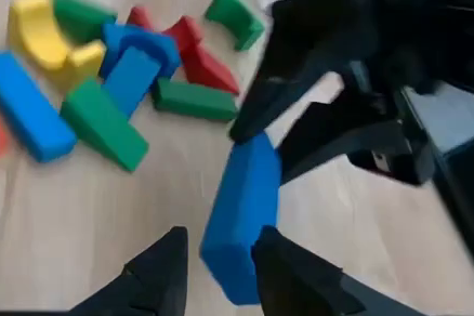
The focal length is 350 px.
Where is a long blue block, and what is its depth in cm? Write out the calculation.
Position in the image: (130, 79)
Endpoints: (112, 69), (146, 92)
Size in pixels = sqrt((146 - 112)^2 + (92 - 69)^2) = 41 px
Real size ≈ 3.0 cm
Distance = focal length * real size / size in pixels = 350 * 3.0 / 41 = 25.6 cm
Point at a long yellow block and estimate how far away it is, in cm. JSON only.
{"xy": [68, 62], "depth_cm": 22.8}
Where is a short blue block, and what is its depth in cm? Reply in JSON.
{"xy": [123, 36], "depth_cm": 26.1}
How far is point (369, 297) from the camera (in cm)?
6.3
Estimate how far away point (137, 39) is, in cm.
27.0
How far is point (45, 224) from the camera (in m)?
0.194
